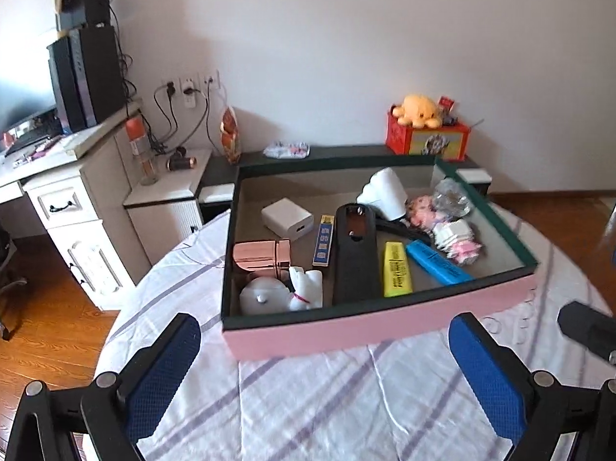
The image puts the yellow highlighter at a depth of 29.4 cm.
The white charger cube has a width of 5.7 cm.
